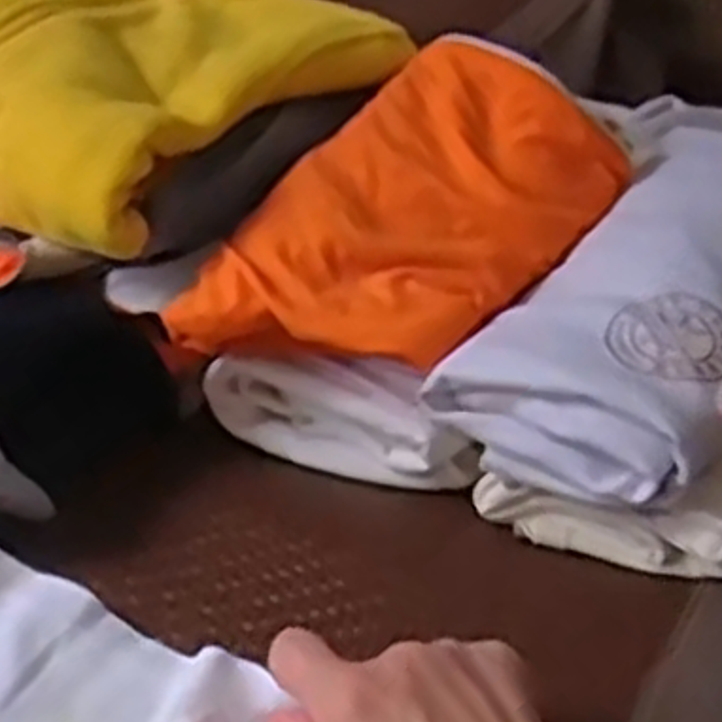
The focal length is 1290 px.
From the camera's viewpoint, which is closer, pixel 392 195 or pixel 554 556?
pixel 554 556

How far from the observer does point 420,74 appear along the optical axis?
69.2 centimetres

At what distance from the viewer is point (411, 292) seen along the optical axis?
594mm

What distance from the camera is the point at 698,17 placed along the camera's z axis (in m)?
1.079

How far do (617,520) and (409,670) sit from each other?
16.2 centimetres

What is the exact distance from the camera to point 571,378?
20.85 inches

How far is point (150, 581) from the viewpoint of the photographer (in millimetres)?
556

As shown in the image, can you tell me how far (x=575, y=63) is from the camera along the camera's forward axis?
0.976 metres

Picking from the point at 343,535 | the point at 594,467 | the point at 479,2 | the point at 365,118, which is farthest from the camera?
the point at 479,2

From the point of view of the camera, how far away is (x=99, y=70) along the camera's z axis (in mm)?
657

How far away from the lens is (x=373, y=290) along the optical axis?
23.37 inches

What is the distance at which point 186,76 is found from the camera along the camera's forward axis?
2.204 ft

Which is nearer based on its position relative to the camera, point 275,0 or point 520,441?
point 520,441

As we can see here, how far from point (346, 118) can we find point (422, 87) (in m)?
0.042

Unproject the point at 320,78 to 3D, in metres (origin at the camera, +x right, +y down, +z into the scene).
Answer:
(-0.021, -0.144, 0.677)

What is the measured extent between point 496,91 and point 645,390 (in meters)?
0.217

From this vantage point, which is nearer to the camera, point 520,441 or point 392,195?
point 520,441

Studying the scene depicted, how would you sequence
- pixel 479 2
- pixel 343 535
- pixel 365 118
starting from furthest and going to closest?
pixel 479 2 > pixel 365 118 > pixel 343 535

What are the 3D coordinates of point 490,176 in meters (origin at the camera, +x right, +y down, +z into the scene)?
(0.063, -0.089, 0.643)

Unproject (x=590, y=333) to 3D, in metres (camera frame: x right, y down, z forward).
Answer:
(0.098, -0.011, 0.556)

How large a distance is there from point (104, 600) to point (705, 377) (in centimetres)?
26.5

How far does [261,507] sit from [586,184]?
0.229 metres

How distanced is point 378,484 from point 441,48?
0.241 metres
